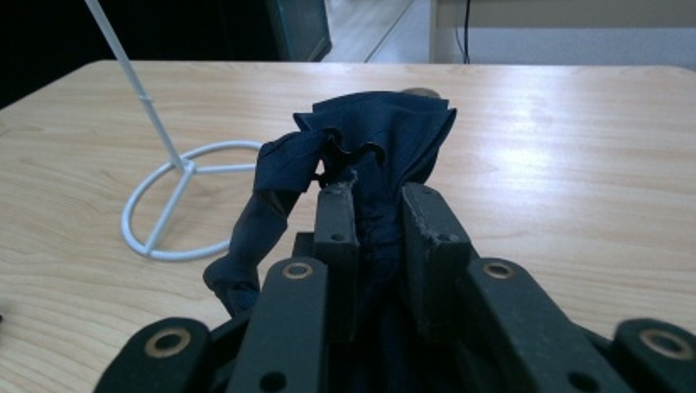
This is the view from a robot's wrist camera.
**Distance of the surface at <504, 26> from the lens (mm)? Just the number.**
1299

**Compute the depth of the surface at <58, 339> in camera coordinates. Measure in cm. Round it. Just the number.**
22

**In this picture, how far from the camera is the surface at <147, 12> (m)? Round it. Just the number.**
1.25

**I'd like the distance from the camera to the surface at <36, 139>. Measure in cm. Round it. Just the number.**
42

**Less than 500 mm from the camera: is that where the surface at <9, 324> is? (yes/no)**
yes

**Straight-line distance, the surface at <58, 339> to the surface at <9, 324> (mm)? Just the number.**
43

